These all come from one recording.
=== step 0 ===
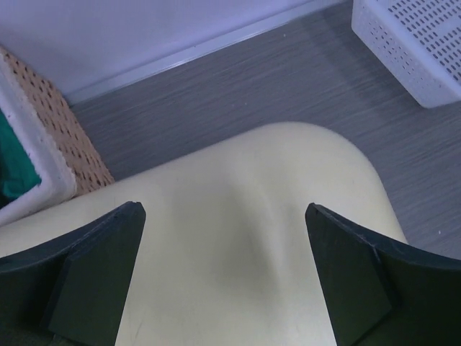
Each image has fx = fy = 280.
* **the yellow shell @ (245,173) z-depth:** 0.202 m
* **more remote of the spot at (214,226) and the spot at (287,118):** The spot at (287,118)
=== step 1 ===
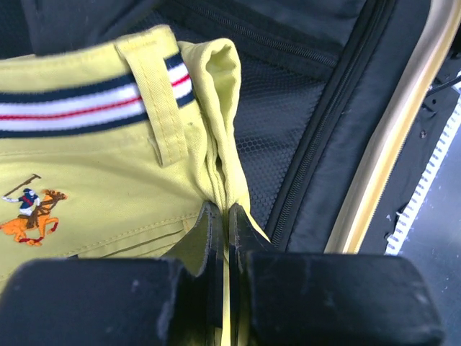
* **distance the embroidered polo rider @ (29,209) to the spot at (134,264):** 0.139 m
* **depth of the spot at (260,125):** 0.217 m
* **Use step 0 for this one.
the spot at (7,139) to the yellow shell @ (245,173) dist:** 0.305 m
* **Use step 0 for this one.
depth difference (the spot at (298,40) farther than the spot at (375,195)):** 0.284 m
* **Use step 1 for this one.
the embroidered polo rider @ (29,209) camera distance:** 0.140 m
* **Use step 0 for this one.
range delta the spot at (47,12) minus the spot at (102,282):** 0.242 m
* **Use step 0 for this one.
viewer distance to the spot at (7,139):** 0.330 m
